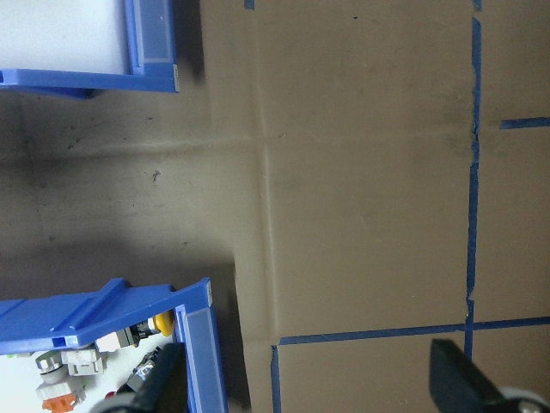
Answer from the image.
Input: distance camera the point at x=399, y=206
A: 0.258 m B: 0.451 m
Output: B
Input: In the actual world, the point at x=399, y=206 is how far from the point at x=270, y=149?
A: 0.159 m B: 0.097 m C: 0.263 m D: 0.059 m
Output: A
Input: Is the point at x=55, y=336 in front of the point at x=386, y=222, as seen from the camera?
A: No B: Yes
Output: B
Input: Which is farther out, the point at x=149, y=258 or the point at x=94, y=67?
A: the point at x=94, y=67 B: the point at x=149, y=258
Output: B
